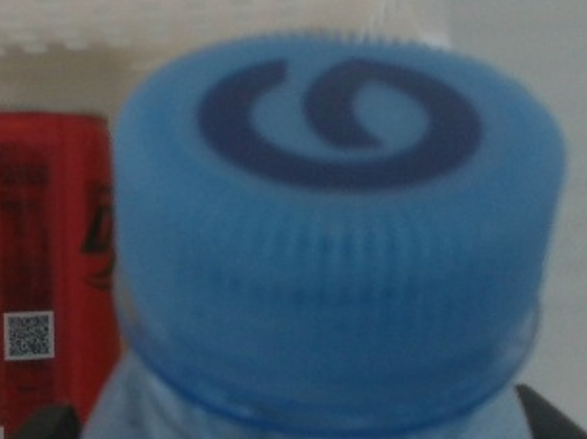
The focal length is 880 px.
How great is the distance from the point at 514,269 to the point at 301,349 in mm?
158

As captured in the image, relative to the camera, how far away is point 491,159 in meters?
0.329

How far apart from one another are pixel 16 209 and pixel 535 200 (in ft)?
0.641

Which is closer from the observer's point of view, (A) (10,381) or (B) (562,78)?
(A) (10,381)

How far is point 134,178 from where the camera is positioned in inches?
9.35

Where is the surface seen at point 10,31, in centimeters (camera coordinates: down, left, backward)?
(-6.4, 9.6, -29.8)

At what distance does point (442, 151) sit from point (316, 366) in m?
0.142

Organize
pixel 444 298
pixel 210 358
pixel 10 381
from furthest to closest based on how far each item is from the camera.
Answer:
pixel 444 298
pixel 10 381
pixel 210 358

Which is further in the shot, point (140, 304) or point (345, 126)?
point (345, 126)

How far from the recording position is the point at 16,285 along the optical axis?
0.927ft

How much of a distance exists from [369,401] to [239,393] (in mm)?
33

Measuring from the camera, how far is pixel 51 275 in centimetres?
28.4

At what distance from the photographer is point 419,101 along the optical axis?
28.9cm

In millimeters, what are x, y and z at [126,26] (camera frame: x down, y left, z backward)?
(-66, 57, -301)

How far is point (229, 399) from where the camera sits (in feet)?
0.672

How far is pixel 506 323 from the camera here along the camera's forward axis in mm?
345

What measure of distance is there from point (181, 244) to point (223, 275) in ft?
0.046

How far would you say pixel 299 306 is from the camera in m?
0.226

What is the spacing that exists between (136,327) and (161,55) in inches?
5.40

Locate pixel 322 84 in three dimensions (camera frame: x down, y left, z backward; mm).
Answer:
(-39, -8, -256)

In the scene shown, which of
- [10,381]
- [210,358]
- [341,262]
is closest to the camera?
[210,358]

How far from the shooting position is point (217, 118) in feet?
0.798
